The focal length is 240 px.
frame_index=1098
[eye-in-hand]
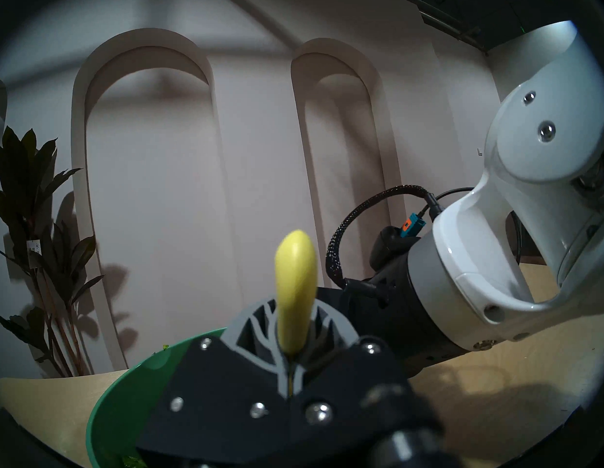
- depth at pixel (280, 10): 1.41 metres
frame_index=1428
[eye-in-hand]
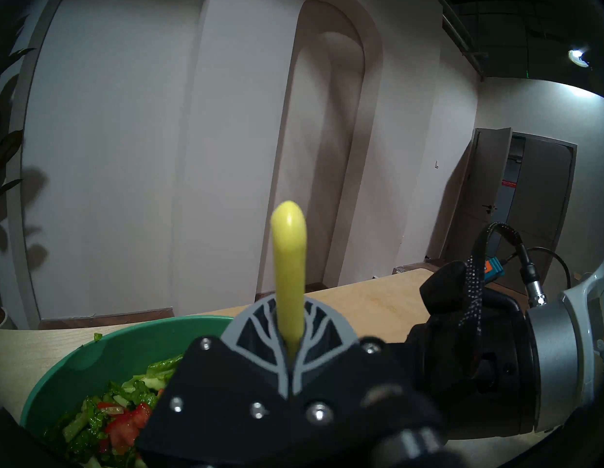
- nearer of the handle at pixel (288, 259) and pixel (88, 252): the handle at pixel (288, 259)
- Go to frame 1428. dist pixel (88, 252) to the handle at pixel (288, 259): 1.50 metres
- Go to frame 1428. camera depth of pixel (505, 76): 2.86 metres
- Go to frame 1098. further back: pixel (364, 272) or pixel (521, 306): pixel (364, 272)
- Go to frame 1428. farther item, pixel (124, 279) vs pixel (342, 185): pixel (342, 185)
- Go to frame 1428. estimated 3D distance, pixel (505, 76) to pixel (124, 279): 5.20 metres
